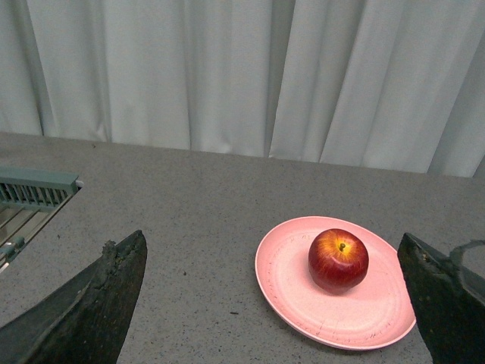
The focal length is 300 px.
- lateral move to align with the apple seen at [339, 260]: 11.3 centimetres to the right
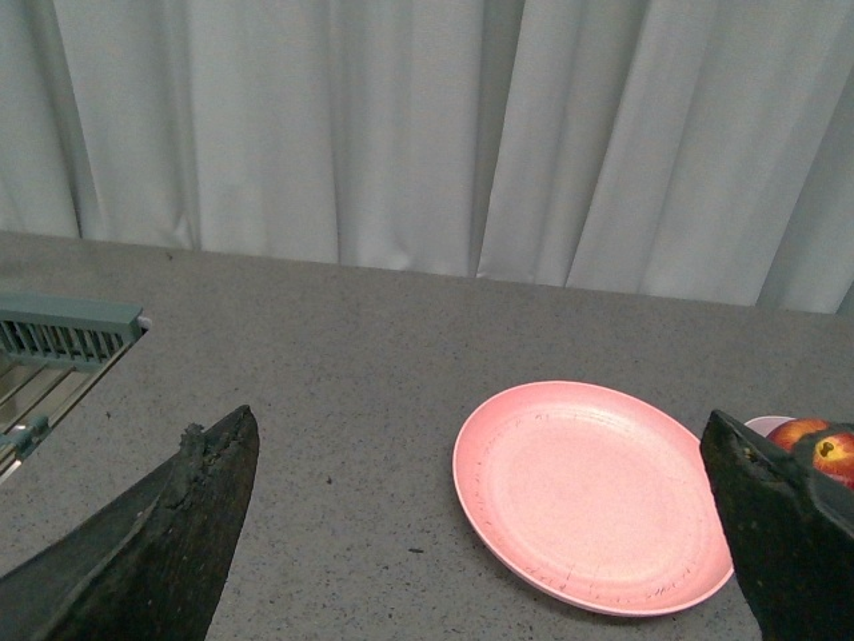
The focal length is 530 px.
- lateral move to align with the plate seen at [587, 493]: 12.3 centimetres to the right
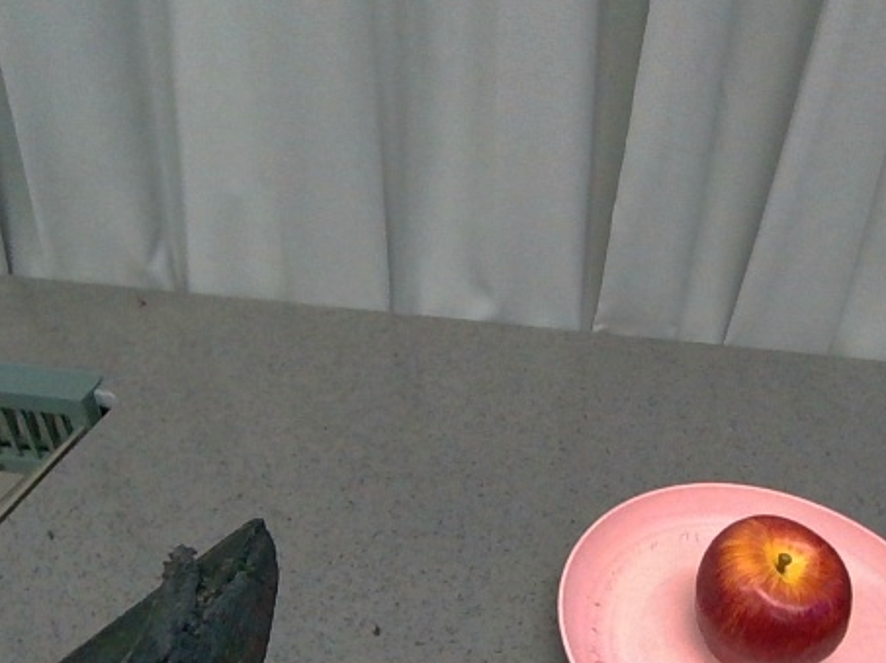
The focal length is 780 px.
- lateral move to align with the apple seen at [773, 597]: 11.3 centimetres to the right
